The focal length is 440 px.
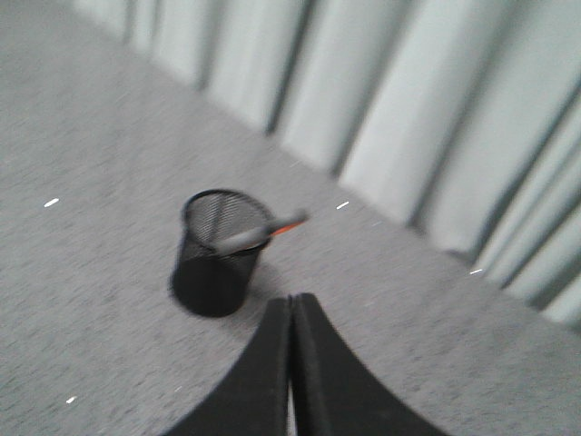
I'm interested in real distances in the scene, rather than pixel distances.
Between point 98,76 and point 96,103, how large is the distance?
0.081 m

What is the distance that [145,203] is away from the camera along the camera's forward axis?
0.540m

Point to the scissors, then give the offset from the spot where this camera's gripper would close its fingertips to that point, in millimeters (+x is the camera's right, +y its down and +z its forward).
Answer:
(259,234), offset (-27, -12, 216)

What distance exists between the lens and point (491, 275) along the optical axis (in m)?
0.649

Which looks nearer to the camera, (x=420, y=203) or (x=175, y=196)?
(x=175, y=196)

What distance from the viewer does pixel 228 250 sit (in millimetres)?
332

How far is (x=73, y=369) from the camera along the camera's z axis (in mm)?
362

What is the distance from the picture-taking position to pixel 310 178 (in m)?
0.691

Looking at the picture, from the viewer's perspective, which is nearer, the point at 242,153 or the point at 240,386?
the point at 240,386

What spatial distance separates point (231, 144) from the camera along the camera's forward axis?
69.9cm

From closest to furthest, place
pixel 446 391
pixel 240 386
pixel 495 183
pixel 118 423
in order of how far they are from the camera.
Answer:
pixel 240 386
pixel 118 423
pixel 446 391
pixel 495 183

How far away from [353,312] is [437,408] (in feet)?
0.411

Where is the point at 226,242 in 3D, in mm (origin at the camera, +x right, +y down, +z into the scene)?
(-51, 26, 332)

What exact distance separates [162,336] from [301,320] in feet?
1.142

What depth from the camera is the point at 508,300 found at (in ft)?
1.998

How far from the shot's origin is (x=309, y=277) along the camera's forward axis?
526 millimetres

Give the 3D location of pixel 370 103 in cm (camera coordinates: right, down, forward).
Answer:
(11.5, -15.8, 66.6)

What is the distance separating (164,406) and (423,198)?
46.5cm

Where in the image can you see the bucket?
(216, 259)
